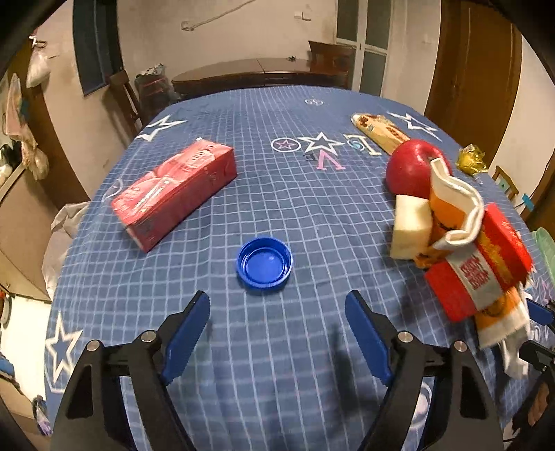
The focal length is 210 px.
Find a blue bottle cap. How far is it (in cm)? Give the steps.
Position in the image: (264, 262)
Edges: (236, 261), (292, 266)
Size in pixels = sqrt((292 - 236)**2 + (266 - 261)**2) = 56 px
True size ~ 4.2 cm
Depth = focal length * true size / size in pixels = 210 * 4.2 / 56 = 15.8 cm
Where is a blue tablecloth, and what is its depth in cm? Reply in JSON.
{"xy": [298, 382], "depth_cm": 10.9}
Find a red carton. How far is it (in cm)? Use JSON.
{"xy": [173, 196], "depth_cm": 16.9}
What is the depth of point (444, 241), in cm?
9.2
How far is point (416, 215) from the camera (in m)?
0.140
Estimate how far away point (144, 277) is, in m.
0.151
